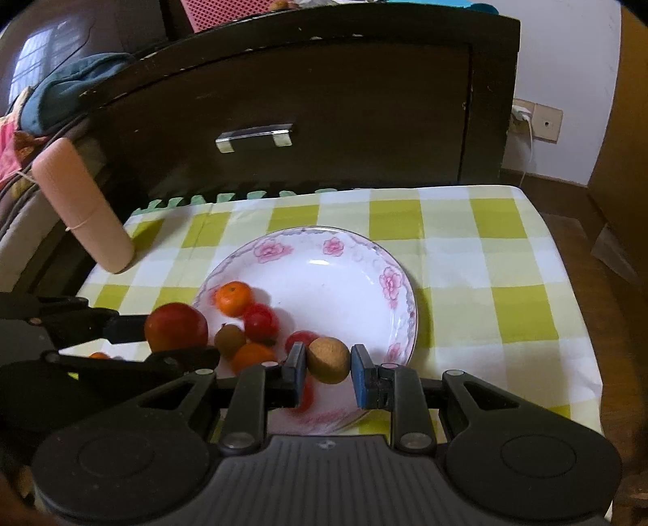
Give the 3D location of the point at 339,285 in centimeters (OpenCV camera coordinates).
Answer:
(1.2, 0.3, 25.7)

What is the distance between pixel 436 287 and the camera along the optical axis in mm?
248

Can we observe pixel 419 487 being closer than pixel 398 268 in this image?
Yes

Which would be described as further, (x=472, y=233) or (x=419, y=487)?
(x=472, y=233)

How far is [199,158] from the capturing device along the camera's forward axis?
0.34 metres

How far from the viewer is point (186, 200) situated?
39.8 cm

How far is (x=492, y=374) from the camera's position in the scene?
0.634 feet

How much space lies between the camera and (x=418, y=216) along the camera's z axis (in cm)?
29.6

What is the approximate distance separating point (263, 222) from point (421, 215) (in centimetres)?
17.3

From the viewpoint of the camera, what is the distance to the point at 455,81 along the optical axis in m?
0.22

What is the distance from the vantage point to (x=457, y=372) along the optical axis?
0.290 ft

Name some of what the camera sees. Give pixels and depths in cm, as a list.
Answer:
- metal handle (254, 136): 29.2 cm
- brown longan (229, 340): 21.6 cm
- red apple (175, 327): 15.9 cm
- pink rolled mat (80, 204): 24.2 cm

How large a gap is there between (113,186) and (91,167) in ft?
0.18

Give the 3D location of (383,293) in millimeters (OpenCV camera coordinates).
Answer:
(46, 10, 235)

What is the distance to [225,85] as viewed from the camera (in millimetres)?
260

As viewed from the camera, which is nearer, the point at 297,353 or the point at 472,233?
the point at 297,353

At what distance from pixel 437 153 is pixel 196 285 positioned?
29.0 cm

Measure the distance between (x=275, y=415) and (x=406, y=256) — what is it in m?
0.18
